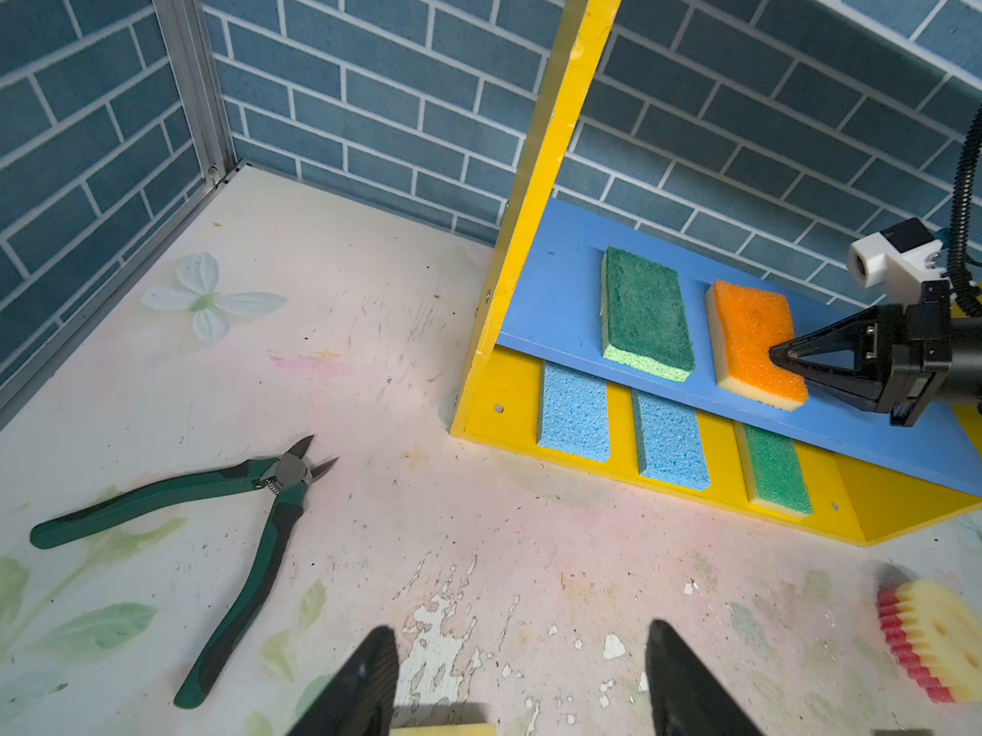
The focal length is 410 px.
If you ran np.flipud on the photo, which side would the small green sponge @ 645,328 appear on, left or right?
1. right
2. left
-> 1.
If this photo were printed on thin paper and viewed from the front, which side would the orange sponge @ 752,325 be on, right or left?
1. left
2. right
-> 2.
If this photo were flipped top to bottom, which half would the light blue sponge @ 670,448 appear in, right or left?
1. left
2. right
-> 2.
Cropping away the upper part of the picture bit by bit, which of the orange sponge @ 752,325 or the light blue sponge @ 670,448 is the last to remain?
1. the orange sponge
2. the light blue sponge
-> 2.
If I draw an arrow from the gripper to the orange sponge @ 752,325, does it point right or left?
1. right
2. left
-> 1.
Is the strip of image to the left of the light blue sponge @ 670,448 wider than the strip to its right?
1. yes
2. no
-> 1.
